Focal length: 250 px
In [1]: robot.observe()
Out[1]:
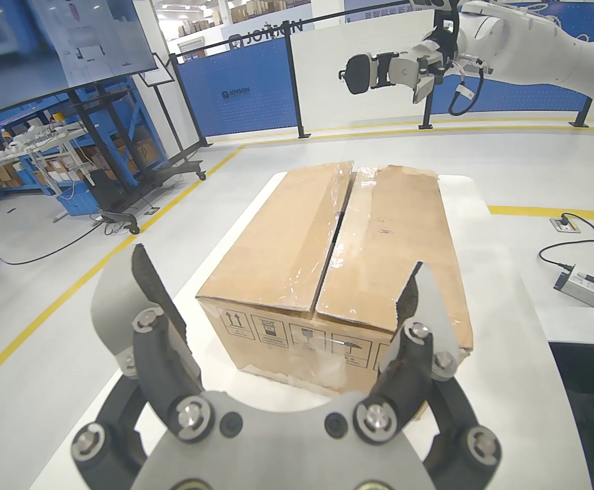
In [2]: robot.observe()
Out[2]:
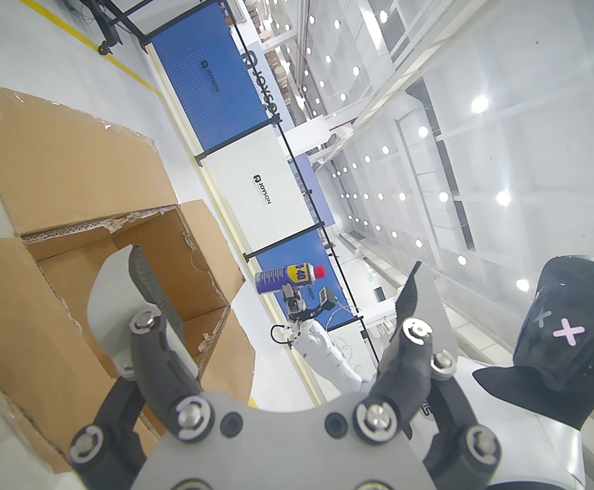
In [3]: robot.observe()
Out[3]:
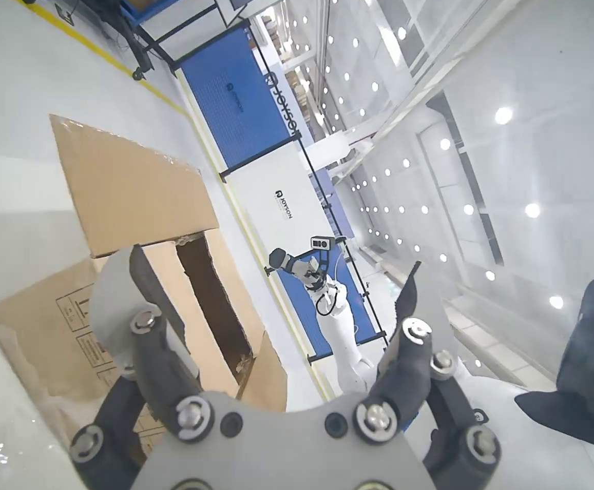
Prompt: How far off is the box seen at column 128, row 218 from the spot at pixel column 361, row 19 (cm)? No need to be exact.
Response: 683

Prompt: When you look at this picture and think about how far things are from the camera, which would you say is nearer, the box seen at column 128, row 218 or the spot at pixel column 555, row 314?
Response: box seen at column 128, row 218

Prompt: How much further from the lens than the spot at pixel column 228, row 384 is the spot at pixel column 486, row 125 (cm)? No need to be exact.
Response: 389

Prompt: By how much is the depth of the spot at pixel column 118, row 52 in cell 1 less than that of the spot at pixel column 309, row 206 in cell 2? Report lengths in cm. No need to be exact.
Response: 153

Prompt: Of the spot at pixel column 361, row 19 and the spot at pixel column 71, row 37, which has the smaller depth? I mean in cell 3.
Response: spot at pixel column 71, row 37

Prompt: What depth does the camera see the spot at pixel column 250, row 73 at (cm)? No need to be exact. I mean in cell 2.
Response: 303

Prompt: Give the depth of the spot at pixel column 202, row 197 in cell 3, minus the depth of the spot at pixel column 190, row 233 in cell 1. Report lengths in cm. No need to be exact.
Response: -137

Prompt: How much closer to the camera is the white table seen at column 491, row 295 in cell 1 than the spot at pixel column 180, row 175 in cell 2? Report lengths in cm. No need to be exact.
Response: 208

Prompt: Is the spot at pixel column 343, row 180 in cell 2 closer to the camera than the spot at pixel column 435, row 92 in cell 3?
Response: no

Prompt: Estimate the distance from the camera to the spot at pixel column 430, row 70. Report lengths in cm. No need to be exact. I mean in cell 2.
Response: 462

